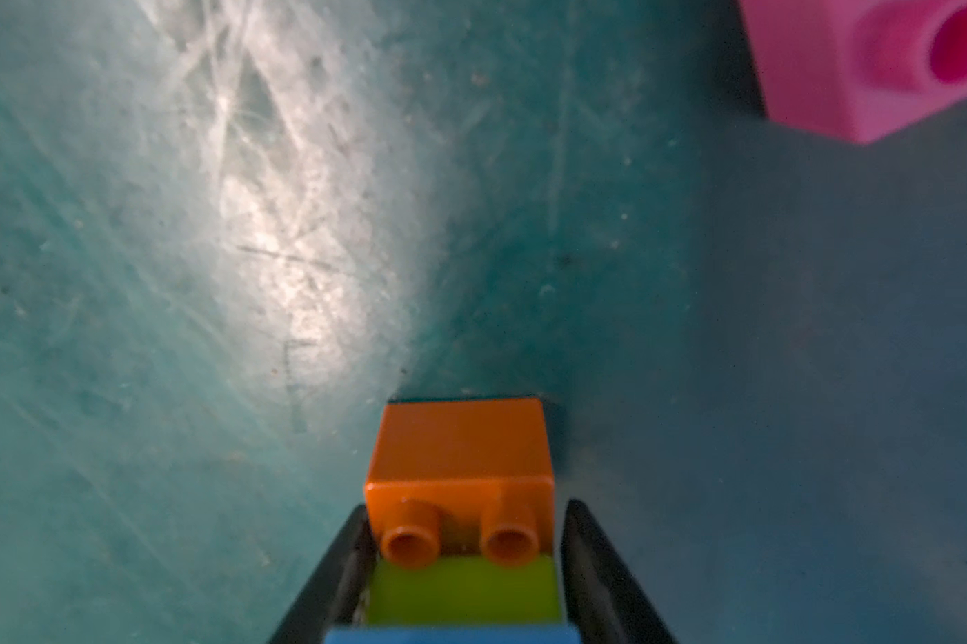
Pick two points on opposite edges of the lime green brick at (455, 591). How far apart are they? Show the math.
Physical size: about 3.1 cm
Edges: (367, 594), (557, 588)
Size in pixels = sqrt((557 - 367)^2 + (594 - 588)^2) = 190 px
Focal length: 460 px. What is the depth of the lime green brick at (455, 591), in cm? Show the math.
Depth = focal length * physical size / size in pixels = 460 * 3.1 / 190 = 7.5 cm
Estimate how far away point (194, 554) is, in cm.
11.3
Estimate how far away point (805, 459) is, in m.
0.096
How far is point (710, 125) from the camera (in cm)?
7.2
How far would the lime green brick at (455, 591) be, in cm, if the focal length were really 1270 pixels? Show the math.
Depth = focal length * physical size / size in pixels = 1270 * 3.1 / 190 = 20.7 cm
